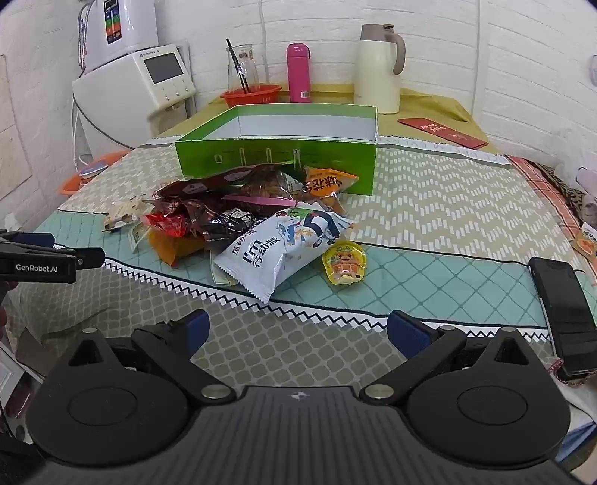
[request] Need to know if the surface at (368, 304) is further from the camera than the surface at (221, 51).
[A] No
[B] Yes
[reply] A
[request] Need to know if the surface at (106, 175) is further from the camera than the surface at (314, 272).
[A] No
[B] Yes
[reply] B
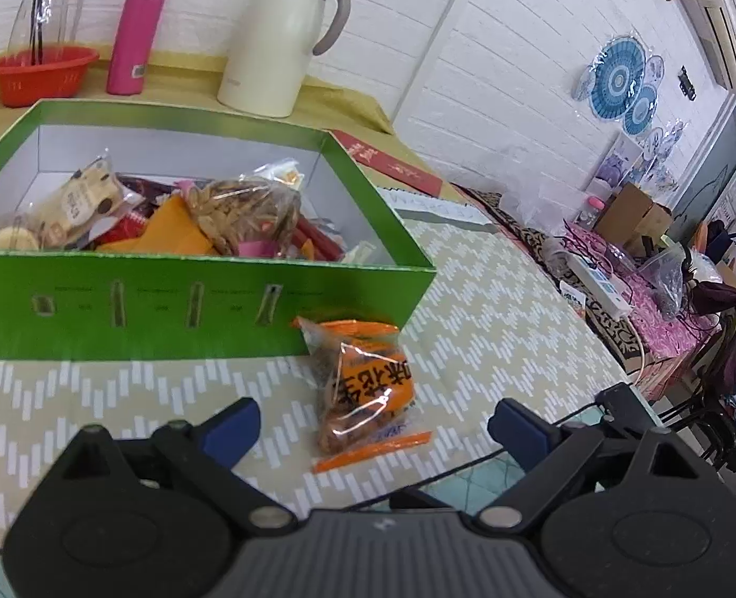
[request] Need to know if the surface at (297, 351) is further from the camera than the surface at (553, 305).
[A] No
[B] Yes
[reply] A
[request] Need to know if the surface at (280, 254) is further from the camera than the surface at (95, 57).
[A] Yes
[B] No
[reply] B
